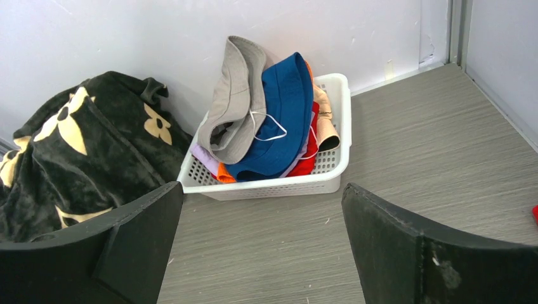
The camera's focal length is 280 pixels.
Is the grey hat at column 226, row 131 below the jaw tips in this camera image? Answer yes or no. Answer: no
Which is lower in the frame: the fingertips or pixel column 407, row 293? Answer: pixel column 407, row 293
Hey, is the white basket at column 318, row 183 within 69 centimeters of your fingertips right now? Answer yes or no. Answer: yes
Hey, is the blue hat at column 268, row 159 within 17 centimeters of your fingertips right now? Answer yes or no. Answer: no
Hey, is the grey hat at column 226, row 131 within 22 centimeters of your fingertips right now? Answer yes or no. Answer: no
